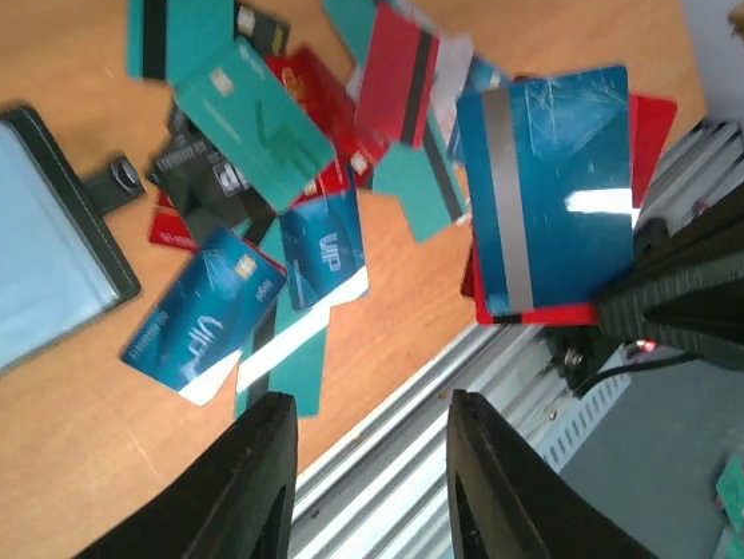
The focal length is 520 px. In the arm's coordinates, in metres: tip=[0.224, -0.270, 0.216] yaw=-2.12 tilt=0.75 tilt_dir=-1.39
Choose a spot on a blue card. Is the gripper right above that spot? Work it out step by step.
Blue card: at (546, 143)
Where the gripper would land: (144, 303)
Offset right in the picture ≈ 0.090 m
Offset up in the picture ≈ 0.066 m
Picture right, in the arm's axes = (cos(yaw), sin(yaw)) = (cos(-2.12), sin(-2.12)) = (-0.522, -0.853)
Picture up, in the arm's axes = (-sin(yaw), cos(yaw)) = (0.853, -0.522)
Move = offset right × picture right + offset up × picture up = 0.090 × (-0.522, -0.853) + 0.066 × (0.853, -0.522) = (0.009, -0.111) m
Goal = tip + move = (0.224, -0.270) + (0.009, -0.111) = (0.233, -0.381) m
Distance to move = √(0.009² + (-0.111)²) = 0.111 m
Lined up (within 0.02 m)? 0.111 ≥ 0.02, so no
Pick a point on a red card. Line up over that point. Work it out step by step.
Red card: at (394, 94)
Where the gripper would land: (144, 303)
Offset right in the picture ≈ 0.153 m
Offset up in the picture ≈ 0.132 m
Picture right, in the arm's axes = (cos(yaw), sin(yaw)) = (cos(-2.12), sin(-2.12)) = (-0.522, -0.853)
Picture up, in the arm's axes = (-sin(yaw), cos(yaw)) = (0.853, -0.522)
Move = offset right × picture right + offset up × picture up = 0.153 × (-0.522, -0.853) + 0.132 × (0.853, -0.522) = (0.033, -0.199) m
Goal = tip + move = (0.224, -0.270) + (0.033, -0.199) = (0.257, -0.469) m
Distance to move = √(0.033² + (-0.199)²) = 0.202 m
Lined up to begin with (within 0.02 m)? 0.202 ≥ 0.02, so no
